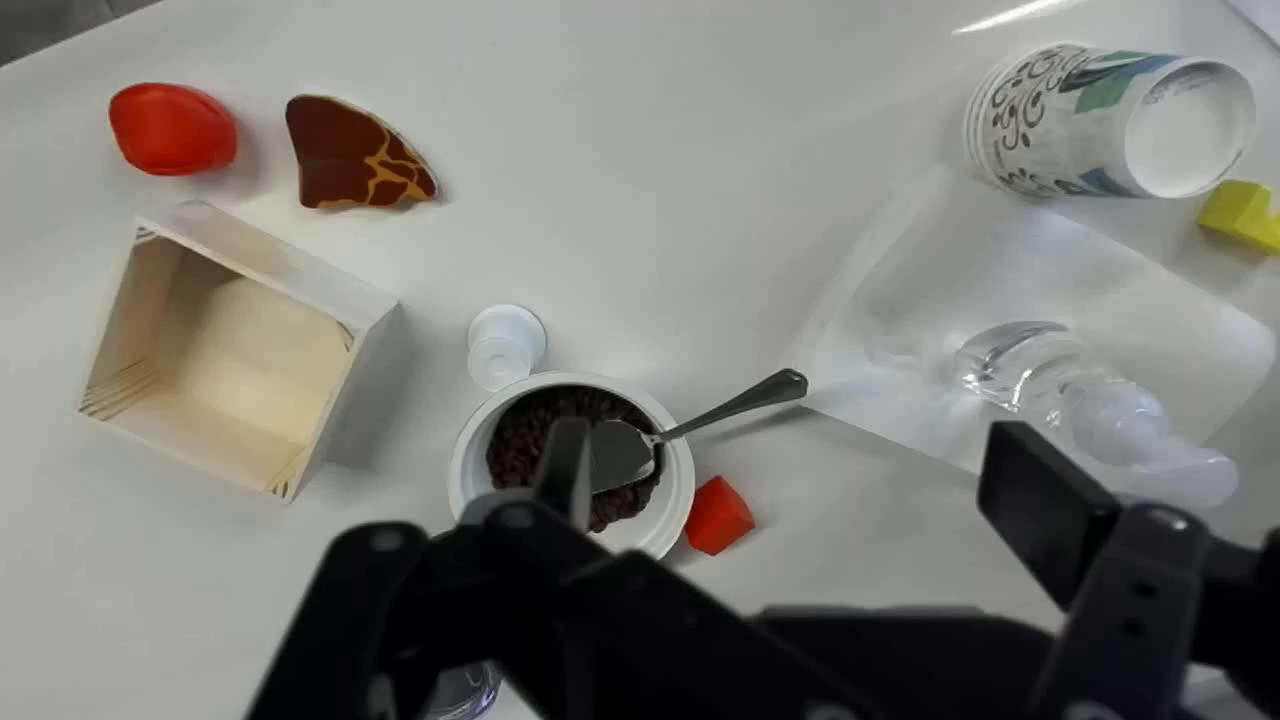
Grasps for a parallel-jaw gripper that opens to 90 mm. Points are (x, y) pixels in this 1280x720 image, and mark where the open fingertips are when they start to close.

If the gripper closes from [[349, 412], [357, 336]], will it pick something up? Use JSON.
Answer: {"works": false, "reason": "finger_hits_object"}

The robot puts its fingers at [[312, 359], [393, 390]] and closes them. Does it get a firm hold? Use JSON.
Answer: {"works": true}

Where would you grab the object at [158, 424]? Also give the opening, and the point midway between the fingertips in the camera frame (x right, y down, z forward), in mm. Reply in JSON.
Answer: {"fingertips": [[318, 394], [358, 413]], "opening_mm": 27, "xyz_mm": [-192, 26, 460]}

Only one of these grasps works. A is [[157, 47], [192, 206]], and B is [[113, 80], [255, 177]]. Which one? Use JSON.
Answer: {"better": "B", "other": "blocked"}

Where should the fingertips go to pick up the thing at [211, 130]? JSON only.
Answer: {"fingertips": [[174, 70], [192, 184]]}

